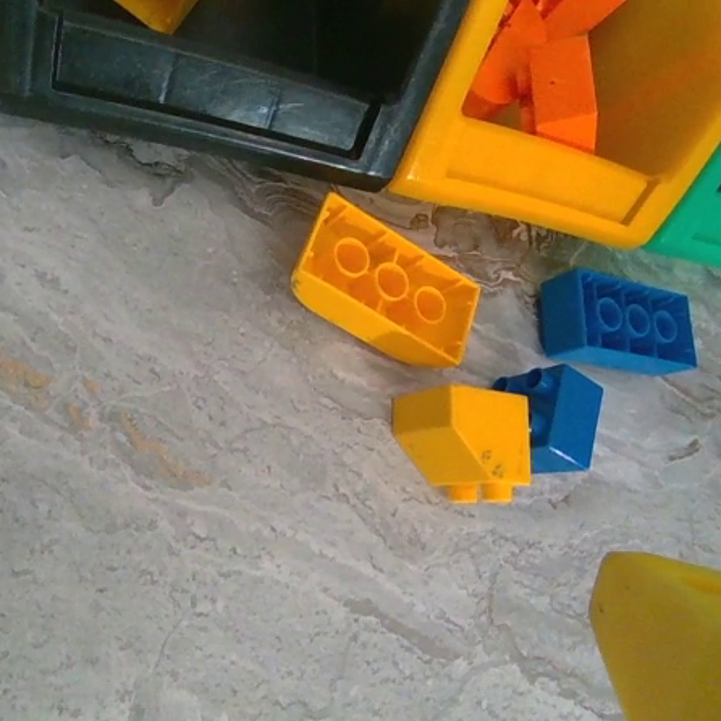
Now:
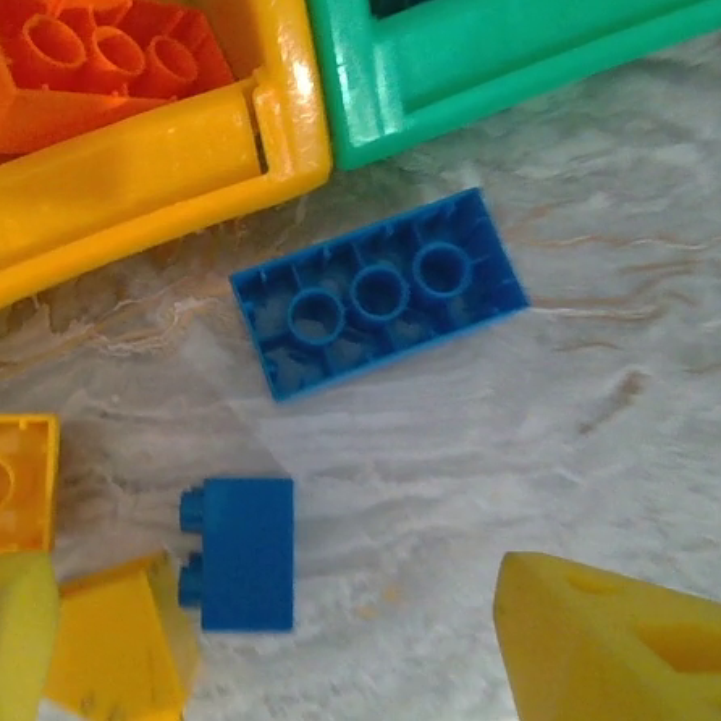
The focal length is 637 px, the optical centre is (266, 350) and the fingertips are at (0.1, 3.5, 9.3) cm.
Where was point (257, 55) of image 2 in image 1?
[672, 169]
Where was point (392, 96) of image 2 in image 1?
[694, 227]
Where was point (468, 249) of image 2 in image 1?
[677, 324]
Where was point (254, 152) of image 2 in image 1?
[626, 211]
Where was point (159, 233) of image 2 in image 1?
[562, 223]
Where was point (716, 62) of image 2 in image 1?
out of view
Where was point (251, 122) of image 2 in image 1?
[639, 197]
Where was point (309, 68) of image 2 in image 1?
[684, 191]
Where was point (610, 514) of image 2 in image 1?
[673, 511]
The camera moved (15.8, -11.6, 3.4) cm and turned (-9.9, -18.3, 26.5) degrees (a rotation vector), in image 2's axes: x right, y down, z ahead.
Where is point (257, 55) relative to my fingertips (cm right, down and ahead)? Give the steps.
Match in image 1: (672, 169)
Lens distortion: small
With the camera's turn undone = (672, 169) rotated by (9.9, 18.3, -26.5) degrees = (882, -336)
Shift in x = 882 - 257 = 625 px
Pixels from centre = 882 - 266 = 616 px
Depth = (focal length · move right - pixels from centre · move ahead) / shift = (637 · 15.8 - 616 · 3.4) / 625 = (10064.6 - 2094.4) / 625 = 7970.2 / 625 = 12.8 cm
Right of the camera = (x - centre x) · depth / focal length = (257 - 266) · 12.8 / 637 = -0.2 cm
Down from the camera = (y - centre y) · depth / focal length = (55 - 350) · 12.8 / 637 = -5.9 cm
From the fingertips = (right, down, depth) - fingertips = (-0.2, -5.9, 12.8) - (0.1, 3.5, 9.3) = (-0.3, -9.4, 3.5) cm
Would the fingertips close on that exact spot? no
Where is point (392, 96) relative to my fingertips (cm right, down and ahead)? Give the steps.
Match in image 1: (694, 227)
Lens distortion: small
With the camera's turn undone = (694, 227) rotated by (9.9, 18.3, -26.5) degrees = (951, -278)
Shift in x = 951 - 392 = 559 px
Pixels from centre = 951 - 266 = 685 px
Depth = (focal length · move right - pixels from centre · move ahead) / shift = (637 · 15.8 - 685 · 3.4) / 559 = (10064.6 - 2329) / 559 = 7735.6 / 559 = 13.8 cm
Right of the camera = (x - centre x) · depth / focal length = (392 - 266) · 13.8 / 637 = 2.7 cm
Down from the camera = (y - centre y) · depth / focal length = (96 - 350) · 13.8 / 637 = -5.5 cm
From the fingertips = (right, down, depth) - fingertips = (2.7, -5.5, 13.8) - (0.1, 3.5, 9.3) = (2.6, -9.0, 4.5) cm
Would the fingertips close on that exact spot? no
